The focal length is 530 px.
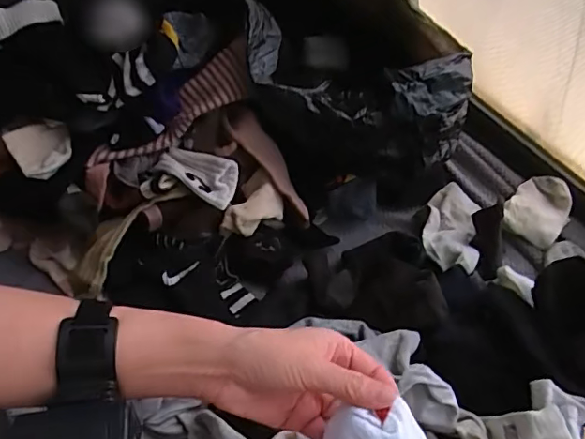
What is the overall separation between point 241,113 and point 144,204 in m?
0.157

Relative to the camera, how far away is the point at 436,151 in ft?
2.184

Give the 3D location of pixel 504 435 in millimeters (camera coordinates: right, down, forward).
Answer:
(184, 187, 456)

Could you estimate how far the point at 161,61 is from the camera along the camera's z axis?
1.932 ft

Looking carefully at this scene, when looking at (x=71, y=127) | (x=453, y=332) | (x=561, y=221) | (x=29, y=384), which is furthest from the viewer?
(x=561, y=221)

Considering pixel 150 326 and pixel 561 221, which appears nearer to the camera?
pixel 150 326

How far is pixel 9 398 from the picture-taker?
0.335m

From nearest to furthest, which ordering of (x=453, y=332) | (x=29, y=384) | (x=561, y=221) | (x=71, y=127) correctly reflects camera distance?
(x=29, y=384) → (x=453, y=332) → (x=71, y=127) → (x=561, y=221)

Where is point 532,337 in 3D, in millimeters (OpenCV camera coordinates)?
(238, 116, 520)

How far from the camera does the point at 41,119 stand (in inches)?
24.81

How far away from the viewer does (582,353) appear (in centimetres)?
50.4

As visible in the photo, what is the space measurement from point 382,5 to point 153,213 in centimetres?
44.2

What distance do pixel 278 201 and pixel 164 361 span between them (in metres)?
0.323

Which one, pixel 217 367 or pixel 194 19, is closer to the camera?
pixel 217 367

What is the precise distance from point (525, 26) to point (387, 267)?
356 millimetres

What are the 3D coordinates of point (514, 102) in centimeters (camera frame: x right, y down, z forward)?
(30.4, -16.0, 72.1)

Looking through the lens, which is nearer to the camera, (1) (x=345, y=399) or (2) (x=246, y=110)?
(1) (x=345, y=399)

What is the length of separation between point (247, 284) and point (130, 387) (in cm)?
33.0

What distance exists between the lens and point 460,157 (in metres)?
0.757

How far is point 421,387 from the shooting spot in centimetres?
45.2

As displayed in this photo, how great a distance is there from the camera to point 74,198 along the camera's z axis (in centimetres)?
60.5

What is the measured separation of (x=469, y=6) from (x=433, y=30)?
58 mm

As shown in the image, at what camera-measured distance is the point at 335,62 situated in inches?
32.47
